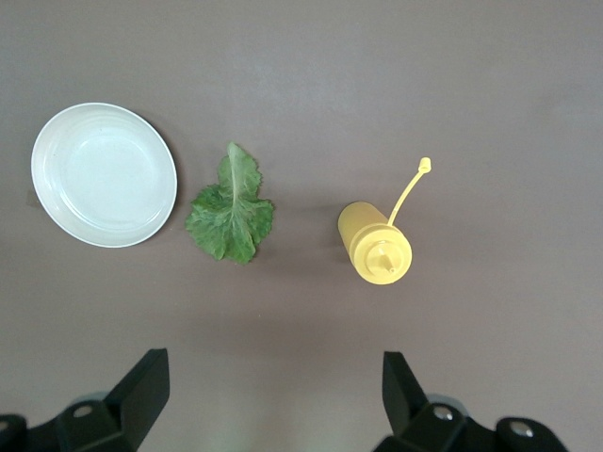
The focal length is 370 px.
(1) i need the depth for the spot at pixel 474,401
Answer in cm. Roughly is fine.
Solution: Estimated at 61 centimeters.
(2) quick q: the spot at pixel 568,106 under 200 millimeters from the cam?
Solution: nope
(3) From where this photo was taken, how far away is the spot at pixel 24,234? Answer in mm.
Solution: Approximately 541 millimeters.
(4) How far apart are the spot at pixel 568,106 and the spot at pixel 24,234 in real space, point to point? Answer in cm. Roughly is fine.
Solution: About 81 centimeters apart.
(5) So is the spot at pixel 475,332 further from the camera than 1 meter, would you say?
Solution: nope
